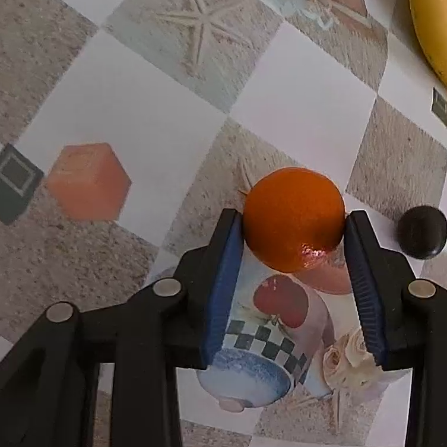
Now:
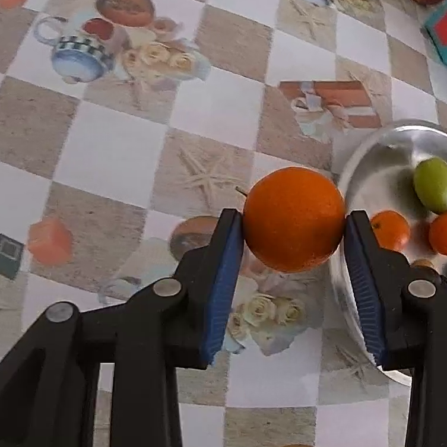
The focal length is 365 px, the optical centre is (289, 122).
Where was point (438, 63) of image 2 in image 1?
out of view
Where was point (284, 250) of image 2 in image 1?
on the gripper
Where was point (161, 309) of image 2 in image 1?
on the gripper
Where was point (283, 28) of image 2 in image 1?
out of view
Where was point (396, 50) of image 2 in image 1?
out of view
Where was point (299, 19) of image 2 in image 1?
out of view
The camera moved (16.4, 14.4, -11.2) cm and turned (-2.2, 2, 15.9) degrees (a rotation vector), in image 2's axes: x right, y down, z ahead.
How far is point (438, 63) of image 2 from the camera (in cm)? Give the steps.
In image 1: out of view, so can't triangulate
Depth ≈ 43.3 cm
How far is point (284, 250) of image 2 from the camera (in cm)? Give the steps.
In image 1: it moves with the camera, so can't triangulate
Depth ≈ 10.7 cm
